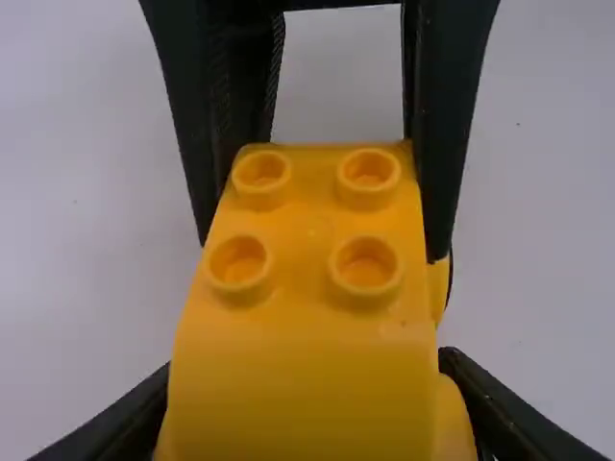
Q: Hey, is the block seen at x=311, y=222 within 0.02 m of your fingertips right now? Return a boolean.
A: False
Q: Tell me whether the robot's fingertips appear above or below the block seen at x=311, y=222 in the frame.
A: Below
